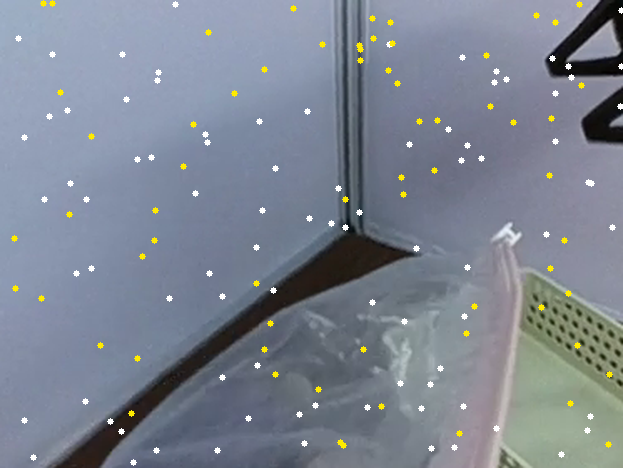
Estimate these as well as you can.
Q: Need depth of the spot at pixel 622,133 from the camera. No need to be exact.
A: 28 cm
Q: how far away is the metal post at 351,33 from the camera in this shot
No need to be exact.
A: 75 cm
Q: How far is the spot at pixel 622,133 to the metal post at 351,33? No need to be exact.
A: 53 cm
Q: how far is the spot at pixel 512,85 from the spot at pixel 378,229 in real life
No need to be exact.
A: 31 cm
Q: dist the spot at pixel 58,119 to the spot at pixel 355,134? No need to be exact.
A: 46 cm
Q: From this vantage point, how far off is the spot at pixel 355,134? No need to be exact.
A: 82 cm
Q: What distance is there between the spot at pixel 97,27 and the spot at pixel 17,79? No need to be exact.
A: 9 cm
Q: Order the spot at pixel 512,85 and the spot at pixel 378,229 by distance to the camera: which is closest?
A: the spot at pixel 512,85
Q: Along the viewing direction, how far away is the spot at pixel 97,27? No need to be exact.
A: 47 cm
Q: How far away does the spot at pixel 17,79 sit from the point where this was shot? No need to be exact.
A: 42 cm
